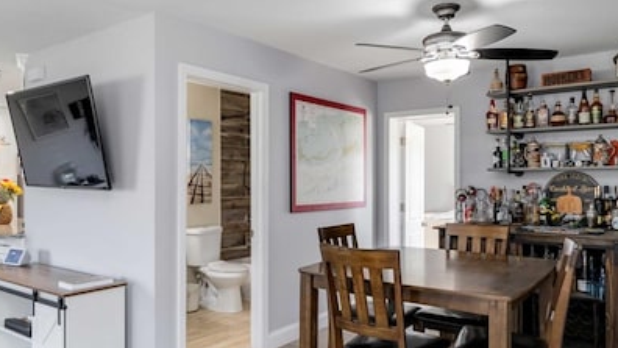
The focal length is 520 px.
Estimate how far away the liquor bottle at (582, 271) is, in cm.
397.2
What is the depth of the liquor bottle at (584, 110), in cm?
416.6
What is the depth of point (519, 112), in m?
4.494
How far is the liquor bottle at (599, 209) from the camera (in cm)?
420.3
